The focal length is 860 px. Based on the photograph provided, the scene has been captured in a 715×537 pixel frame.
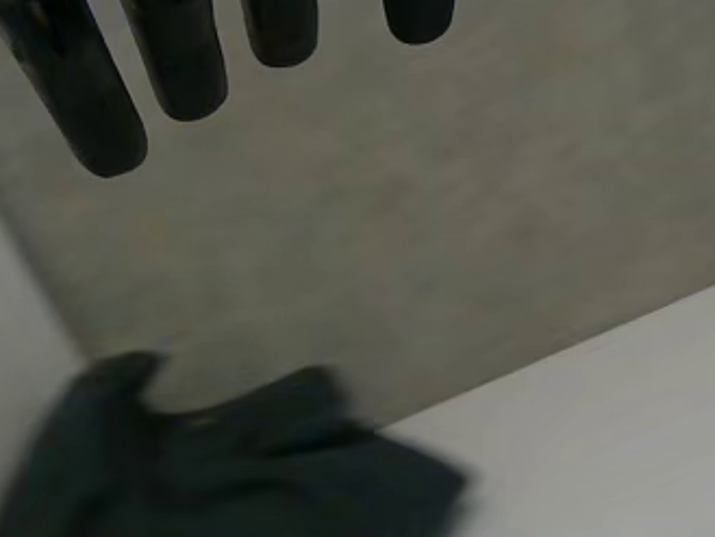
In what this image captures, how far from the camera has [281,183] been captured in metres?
0.66

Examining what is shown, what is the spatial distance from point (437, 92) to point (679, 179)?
0.641 feet

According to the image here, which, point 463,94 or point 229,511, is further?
point 463,94

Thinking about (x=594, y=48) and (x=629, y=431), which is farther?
(x=594, y=48)

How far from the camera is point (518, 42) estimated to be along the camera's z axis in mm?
633

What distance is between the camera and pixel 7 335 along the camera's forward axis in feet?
2.00

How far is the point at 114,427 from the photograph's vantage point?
1.672 ft

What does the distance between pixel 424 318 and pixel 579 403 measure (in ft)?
0.54

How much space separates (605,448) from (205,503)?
22.2 cm

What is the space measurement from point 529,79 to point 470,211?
0.11 meters

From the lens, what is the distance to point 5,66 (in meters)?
0.66

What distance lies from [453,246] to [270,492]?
0.29 metres

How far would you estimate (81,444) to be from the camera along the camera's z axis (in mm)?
485

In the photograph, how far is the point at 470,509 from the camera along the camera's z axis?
0.47 meters

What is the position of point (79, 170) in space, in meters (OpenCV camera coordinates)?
(-0.205, -0.071, 0.672)

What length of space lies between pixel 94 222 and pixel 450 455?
325mm

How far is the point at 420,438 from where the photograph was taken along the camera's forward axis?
62.6 cm

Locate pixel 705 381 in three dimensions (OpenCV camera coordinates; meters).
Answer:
(0.207, 0.067, 0.487)

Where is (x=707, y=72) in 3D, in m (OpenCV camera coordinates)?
(0.260, -0.145, 0.627)

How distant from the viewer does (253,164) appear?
26.06 inches

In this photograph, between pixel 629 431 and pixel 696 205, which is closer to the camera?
pixel 629 431
